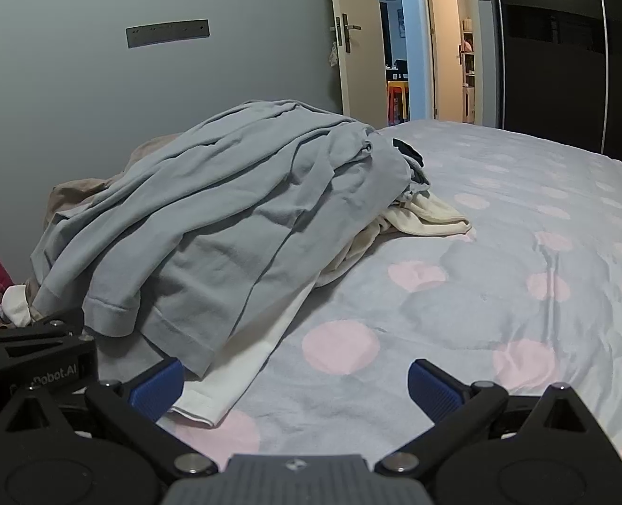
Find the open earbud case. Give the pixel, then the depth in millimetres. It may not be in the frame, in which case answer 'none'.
none
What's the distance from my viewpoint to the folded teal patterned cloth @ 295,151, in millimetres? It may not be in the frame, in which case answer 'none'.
none
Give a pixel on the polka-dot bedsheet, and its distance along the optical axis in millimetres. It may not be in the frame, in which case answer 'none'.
515,262, 421 mm
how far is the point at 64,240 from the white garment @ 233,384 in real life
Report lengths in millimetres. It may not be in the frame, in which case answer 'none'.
Around 225 mm, point to point.
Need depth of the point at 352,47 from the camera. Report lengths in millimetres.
Depth: 1962 mm.
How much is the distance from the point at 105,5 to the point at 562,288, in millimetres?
About 1717 mm.
